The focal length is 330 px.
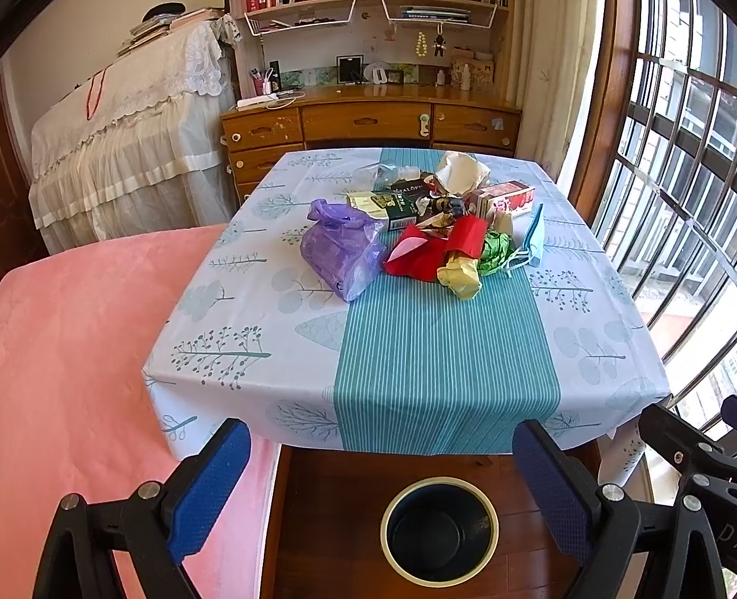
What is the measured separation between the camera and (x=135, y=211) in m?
1.228

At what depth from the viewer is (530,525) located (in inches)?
26.78

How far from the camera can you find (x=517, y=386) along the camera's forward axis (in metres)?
0.291

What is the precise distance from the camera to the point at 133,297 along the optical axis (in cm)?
60.9

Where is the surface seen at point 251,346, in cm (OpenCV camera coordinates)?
(-12.8, 5.0, 33.9)

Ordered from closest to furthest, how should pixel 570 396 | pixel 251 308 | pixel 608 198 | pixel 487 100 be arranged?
pixel 570 396, pixel 251 308, pixel 608 198, pixel 487 100

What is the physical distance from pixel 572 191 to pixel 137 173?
5.733 feet

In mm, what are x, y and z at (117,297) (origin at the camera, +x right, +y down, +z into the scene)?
(-600, -22, 614)

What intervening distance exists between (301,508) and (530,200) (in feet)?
3.019

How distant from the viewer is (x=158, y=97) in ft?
3.228

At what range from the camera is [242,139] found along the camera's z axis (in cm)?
114.8

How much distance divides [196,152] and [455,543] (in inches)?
64.66

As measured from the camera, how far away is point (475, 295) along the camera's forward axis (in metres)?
0.382

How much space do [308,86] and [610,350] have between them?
1662 millimetres

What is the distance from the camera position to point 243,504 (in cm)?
40.4

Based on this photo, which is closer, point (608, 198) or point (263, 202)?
point (263, 202)

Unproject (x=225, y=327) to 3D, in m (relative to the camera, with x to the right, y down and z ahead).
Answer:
(-0.169, 0.030, 0.361)

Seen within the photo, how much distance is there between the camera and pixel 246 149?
118.5 cm

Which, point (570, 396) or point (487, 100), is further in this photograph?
point (487, 100)

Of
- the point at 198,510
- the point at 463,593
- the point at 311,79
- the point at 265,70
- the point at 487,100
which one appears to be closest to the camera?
the point at 198,510

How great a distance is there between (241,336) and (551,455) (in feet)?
1.106

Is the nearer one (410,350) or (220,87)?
(410,350)

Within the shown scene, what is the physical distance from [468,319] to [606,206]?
3.117ft
